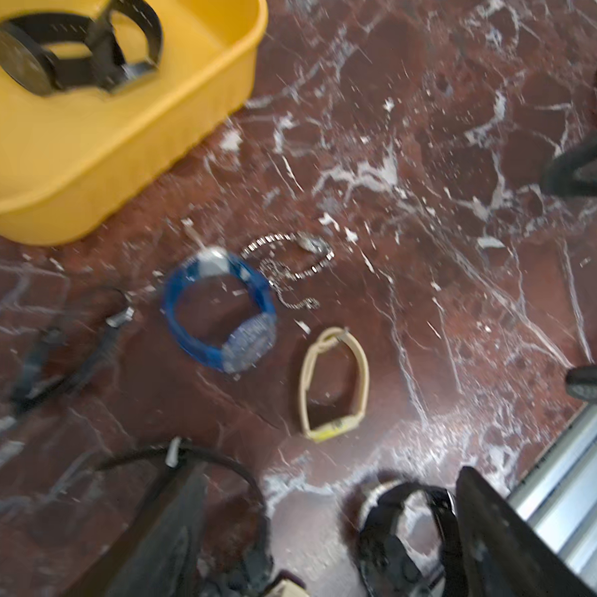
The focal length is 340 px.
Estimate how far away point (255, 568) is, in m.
0.166
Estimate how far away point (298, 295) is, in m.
0.254
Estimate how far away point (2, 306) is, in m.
0.209
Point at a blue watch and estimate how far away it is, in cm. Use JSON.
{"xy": [231, 357], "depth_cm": 19.9}
